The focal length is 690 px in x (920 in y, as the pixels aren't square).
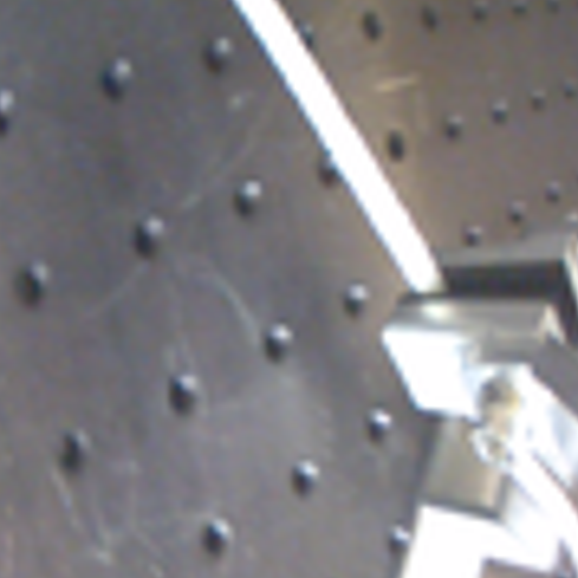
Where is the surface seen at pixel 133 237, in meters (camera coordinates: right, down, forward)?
(-0.033, -0.008, 0.143)

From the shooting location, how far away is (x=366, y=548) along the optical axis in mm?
177

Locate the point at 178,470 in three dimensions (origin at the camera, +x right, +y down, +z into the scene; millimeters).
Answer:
(-24, 29, 146)

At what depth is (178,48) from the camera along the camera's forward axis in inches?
5.95

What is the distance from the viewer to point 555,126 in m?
0.24

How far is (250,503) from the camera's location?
6.15 inches

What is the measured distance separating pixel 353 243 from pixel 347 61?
37 mm

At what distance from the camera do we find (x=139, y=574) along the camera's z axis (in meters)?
0.14

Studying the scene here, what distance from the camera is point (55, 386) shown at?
13.0cm

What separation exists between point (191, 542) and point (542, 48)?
0.613ft

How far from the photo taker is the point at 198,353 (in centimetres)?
15.0

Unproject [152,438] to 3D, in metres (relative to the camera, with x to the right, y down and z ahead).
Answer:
(-0.029, 0.024, 0.143)

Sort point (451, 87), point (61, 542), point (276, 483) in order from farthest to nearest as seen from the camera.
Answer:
point (451, 87) > point (276, 483) > point (61, 542)

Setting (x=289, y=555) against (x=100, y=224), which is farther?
(x=289, y=555)

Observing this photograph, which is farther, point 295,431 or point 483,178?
point 483,178

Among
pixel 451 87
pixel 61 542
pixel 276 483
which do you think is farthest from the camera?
pixel 451 87

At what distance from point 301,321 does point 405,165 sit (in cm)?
5.0

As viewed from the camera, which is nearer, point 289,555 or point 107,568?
point 107,568

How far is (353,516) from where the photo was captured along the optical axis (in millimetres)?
175

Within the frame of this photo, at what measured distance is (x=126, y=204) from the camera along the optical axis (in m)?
0.14

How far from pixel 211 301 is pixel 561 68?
17.2 cm

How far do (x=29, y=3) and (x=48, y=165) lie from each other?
0.03 meters

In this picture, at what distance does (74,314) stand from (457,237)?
11.9cm
